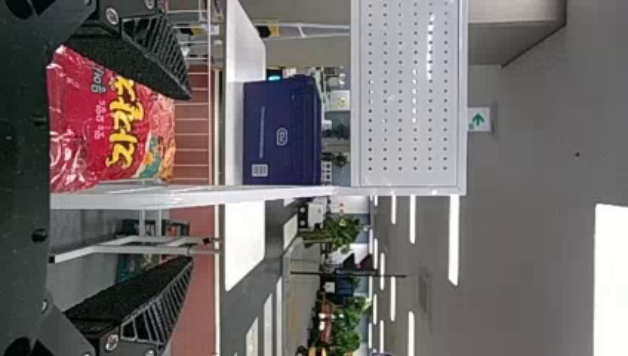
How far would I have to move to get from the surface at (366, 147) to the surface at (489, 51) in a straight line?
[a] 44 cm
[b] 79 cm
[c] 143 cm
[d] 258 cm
d
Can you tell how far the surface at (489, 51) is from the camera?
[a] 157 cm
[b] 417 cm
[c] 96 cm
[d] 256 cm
d
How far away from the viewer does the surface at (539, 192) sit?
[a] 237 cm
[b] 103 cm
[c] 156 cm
a
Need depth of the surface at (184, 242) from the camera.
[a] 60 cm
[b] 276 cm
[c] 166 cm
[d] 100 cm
c
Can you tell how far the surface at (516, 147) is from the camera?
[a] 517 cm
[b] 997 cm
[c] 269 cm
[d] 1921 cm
c
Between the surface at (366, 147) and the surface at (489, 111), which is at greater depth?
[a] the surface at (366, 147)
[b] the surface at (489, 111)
b
